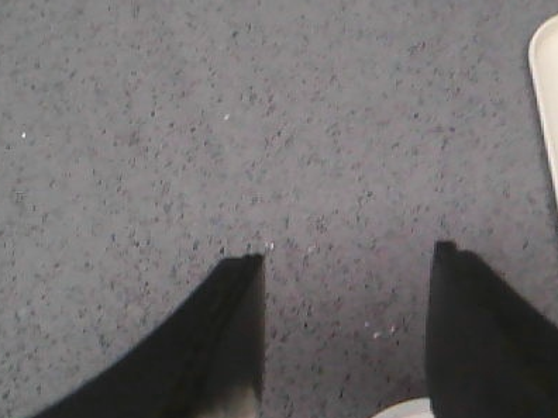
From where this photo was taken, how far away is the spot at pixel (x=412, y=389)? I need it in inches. around 14.6 in
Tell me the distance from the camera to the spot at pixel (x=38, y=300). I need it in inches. around 16.6 in
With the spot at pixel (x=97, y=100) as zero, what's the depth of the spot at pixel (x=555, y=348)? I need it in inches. around -15.2 in
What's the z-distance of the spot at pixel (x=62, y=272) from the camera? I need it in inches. around 16.8 in
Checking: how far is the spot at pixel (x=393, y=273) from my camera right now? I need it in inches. around 15.5 in
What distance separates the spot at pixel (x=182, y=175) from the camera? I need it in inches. around 17.3 in
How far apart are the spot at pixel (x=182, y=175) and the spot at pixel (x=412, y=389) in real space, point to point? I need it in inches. around 7.3 in
